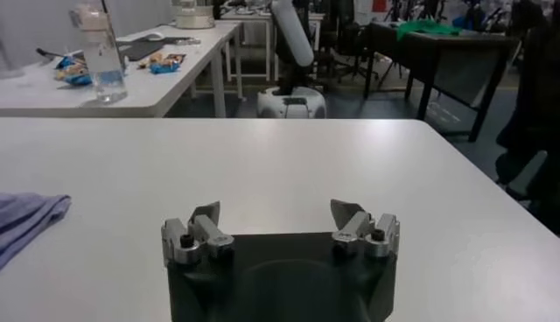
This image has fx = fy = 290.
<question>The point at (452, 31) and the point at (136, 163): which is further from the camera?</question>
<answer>The point at (452, 31).</answer>
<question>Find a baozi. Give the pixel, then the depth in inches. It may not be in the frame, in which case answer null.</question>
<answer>null</answer>
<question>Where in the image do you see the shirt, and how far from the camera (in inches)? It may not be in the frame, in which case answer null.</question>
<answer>(26, 219), 13.3 inches</answer>
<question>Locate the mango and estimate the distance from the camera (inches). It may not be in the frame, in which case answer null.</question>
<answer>null</answer>
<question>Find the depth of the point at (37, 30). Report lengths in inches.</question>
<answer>76.2 inches.</answer>
